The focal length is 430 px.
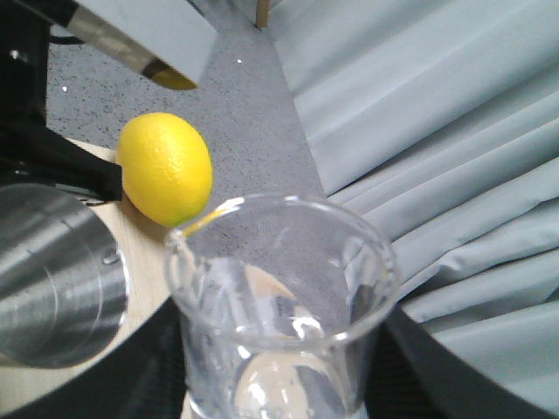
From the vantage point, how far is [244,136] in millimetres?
542

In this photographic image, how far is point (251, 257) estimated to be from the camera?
123mm

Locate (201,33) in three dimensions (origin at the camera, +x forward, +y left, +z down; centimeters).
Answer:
(14.0, 2.6, -5.4)

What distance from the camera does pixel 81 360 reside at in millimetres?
111

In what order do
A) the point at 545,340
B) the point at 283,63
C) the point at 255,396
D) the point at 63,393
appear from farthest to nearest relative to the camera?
the point at 283,63, the point at 545,340, the point at 255,396, the point at 63,393

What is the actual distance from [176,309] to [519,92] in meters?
0.60

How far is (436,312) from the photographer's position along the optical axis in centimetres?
54.0

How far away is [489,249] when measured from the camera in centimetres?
50.7

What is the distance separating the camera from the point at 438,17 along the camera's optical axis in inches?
25.51

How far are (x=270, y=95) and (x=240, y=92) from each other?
8.6 centimetres

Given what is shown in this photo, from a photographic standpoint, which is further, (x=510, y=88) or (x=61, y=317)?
(x=510, y=88)

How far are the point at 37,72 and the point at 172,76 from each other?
0.05 m

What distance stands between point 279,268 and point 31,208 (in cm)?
6.9

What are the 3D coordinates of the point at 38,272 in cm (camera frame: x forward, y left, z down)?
(11.9, 6.7, 2.0)

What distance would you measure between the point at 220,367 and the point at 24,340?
0.06 m

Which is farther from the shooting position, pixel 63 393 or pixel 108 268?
pixel 108 268

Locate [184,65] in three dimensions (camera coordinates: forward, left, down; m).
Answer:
(0.137, 0.031, -0.043)

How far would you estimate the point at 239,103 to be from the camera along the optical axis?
1.877ft

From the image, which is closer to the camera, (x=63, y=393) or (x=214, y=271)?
(x=63, y=393)

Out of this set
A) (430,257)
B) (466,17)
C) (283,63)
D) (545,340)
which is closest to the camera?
(545,340)

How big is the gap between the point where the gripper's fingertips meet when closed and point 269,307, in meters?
0.01

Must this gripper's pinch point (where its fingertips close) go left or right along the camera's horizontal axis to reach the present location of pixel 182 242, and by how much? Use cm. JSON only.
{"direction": "left", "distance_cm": 2.5}

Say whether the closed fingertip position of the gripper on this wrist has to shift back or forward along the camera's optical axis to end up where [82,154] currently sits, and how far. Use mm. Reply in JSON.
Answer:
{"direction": "forward", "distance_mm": 67}

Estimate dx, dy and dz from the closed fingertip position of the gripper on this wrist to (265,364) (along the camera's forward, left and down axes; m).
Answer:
(-0.030, 0.004, 0.002)

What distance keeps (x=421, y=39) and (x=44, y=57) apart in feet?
2.03

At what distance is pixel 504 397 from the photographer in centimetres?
6.7

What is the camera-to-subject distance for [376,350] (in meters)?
0.10
